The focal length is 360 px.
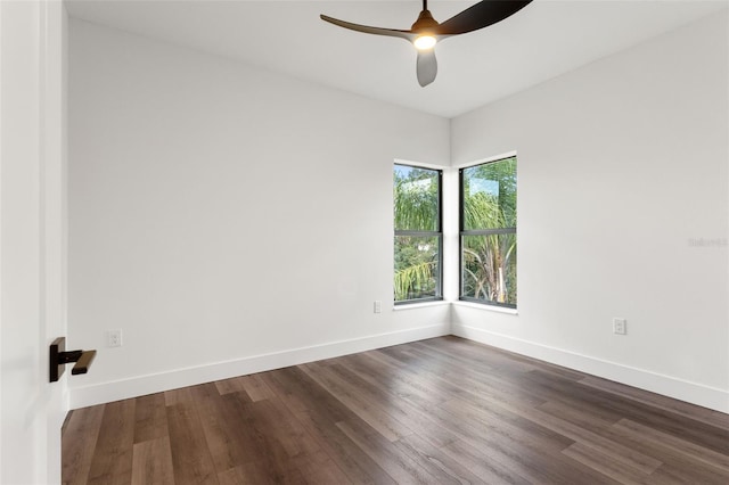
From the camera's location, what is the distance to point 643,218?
2.74 m

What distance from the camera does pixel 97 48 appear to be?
2504 mm

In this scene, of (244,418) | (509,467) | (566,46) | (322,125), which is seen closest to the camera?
(509,467)

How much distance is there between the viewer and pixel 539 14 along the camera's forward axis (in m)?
2.39

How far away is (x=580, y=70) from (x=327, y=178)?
2.45m

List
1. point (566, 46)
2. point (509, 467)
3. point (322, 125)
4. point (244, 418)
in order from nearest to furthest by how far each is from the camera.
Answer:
point (509, 467)
point (244, 418)
point (566, 46)
point (322, 125)

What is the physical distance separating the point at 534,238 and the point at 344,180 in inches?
77.6

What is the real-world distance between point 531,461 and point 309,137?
2.98m

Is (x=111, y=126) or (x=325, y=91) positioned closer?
(x=111, y=126)

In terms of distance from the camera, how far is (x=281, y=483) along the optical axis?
169 centimetres

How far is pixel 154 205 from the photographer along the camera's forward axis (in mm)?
2691

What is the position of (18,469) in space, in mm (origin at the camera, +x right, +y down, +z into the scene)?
(-494, 325, 508)

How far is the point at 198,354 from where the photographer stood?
9.34 feet

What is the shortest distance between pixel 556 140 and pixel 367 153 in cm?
181

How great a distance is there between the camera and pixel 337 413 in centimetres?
235

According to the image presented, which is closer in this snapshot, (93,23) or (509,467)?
(509,467)

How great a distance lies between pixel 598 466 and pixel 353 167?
2.96 metres

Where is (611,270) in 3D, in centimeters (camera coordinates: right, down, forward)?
(203, 23, 292)

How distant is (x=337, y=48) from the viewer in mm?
2826

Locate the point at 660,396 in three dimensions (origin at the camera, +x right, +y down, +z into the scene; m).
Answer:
(2.16, 1.13, 2.60)

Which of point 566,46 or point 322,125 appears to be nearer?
point 566,46

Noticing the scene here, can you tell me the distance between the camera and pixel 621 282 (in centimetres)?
286

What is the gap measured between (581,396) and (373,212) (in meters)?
2.40
